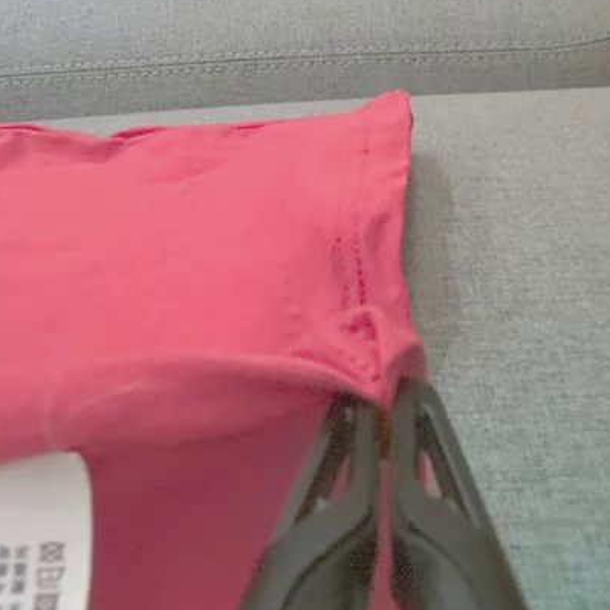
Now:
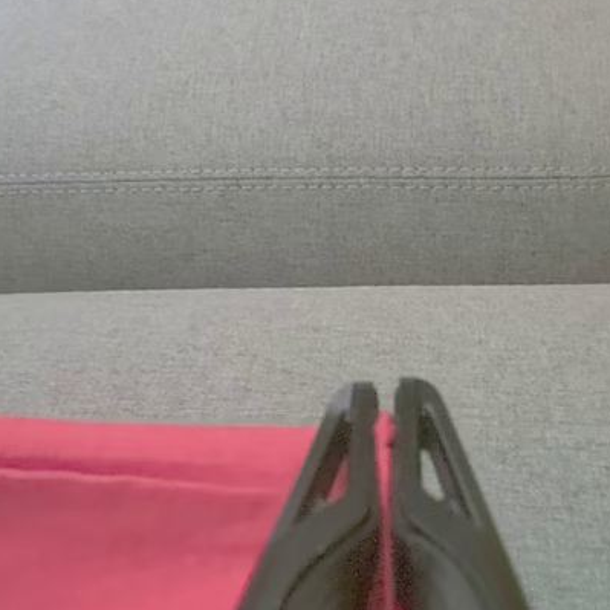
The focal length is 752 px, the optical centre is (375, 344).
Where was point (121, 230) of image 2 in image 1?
[155, 105]
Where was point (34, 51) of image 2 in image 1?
out of view
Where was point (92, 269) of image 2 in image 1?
hidden
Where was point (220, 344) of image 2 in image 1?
[283, 107]
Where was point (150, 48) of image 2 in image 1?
out of view
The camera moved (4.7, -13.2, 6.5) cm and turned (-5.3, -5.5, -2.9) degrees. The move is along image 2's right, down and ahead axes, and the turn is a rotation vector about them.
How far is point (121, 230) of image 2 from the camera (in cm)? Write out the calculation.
In image 1: (155, 105)
Lens distortion: small
With the camera's turn undone = (155, 105) rotated by (5.3, 5.5, 2.9) degrees = (239, 23)
Disparity in y = 23 - 230 = -207 px
Pixels from centre = 23 - 344 = -321 px
Depth = (focal length · move down - pixels from centre · move ahead) / disparity = (752 · (-13.2) - (-321) · 6.5) / (-207) = (-9926.4 - (-2086.5)) / (-207) = -7839.9 / (-207) = 37.9 cm
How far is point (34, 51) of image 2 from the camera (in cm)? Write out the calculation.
In image 1: out of view, so can't triangulate
Depth ≈ 41.7 cm
